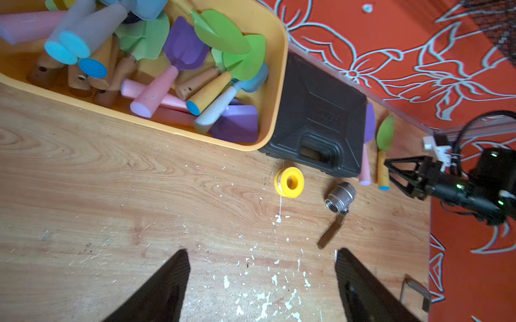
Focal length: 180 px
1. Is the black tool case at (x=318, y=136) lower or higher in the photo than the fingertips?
In the photo, the black tool case at (x=318, y=136) appears higher than the fingertips.
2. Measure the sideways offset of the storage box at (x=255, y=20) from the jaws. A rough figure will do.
For the storage box at (x=255, y=20): 10 millimetres to the left.
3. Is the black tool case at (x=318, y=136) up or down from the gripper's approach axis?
In gripper coordinates, the vertical direction toward the black tool case at (x=318, y=136) is down.
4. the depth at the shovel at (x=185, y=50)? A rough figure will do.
Looks like 314 millimetres.
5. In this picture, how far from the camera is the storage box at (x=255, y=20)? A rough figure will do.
Roughly 341 millimetres from the viewpoint.
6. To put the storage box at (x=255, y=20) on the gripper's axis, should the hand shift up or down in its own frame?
For pointing at the storage box at (x=255, y=20), the required vertical shift in the gripper frame is up.
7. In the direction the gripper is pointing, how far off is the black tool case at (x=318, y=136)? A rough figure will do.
Something like 267 millimetres.
